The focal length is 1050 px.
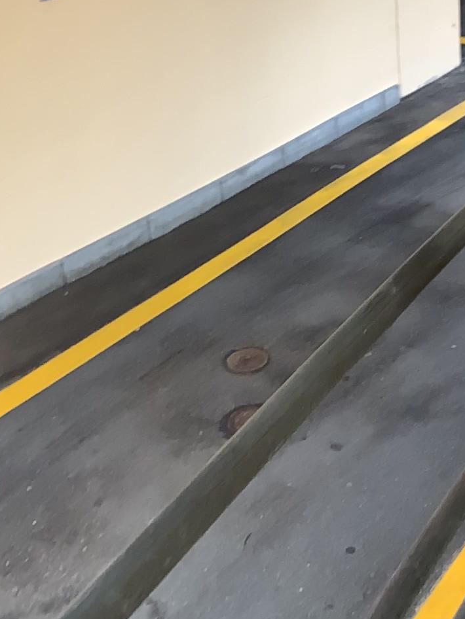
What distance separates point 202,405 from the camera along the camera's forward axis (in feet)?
14.6

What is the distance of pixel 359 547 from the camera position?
356cm

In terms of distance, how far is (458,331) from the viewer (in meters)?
4.60

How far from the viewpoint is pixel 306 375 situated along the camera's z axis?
1.03 meters

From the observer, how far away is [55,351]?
499 cm

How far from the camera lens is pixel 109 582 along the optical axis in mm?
842

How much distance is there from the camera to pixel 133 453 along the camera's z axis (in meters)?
4.23

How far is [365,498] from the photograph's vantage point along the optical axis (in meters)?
3.76

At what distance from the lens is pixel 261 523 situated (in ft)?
12.3
